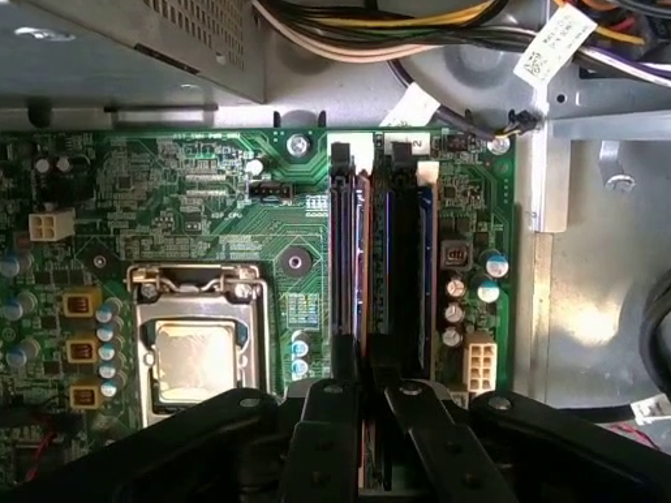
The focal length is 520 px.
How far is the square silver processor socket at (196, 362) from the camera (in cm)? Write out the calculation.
Real size ~ 3.1 cm
Edges: (155, 362), (236, 362)
Size in the image = 236 - 155 = 81 px
Distance from the camera = focal length * real size / size in the image = 520 * 3.1 / 81 = 19.9 cm
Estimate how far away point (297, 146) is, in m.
0.188
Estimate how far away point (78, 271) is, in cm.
19.7
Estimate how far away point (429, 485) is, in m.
0.077
